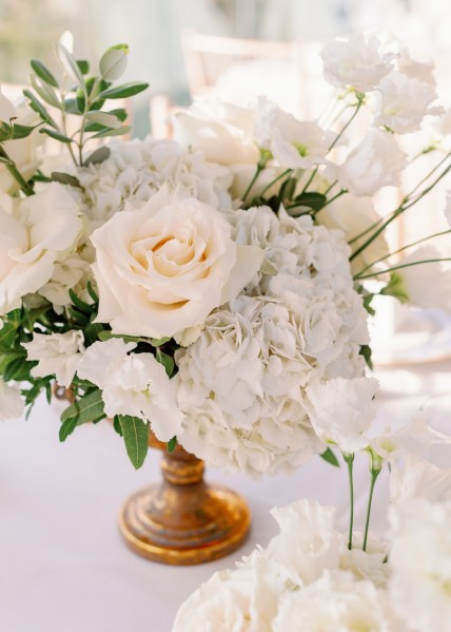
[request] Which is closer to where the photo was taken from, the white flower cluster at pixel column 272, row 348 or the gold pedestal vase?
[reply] white flower cluster
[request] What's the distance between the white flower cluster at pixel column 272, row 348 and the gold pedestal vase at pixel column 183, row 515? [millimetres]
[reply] 245
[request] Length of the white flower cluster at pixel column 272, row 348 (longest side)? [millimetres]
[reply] 178
